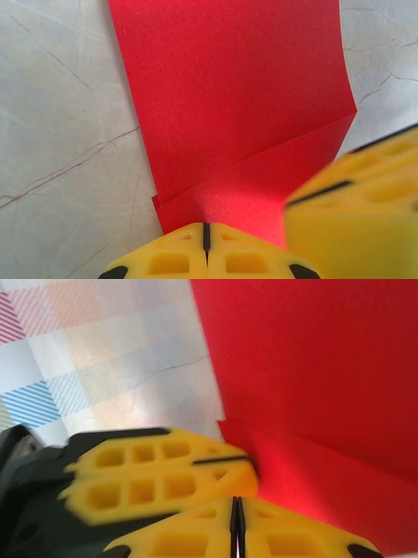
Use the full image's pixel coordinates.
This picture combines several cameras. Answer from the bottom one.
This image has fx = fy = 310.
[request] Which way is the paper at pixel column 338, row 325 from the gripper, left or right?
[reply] right
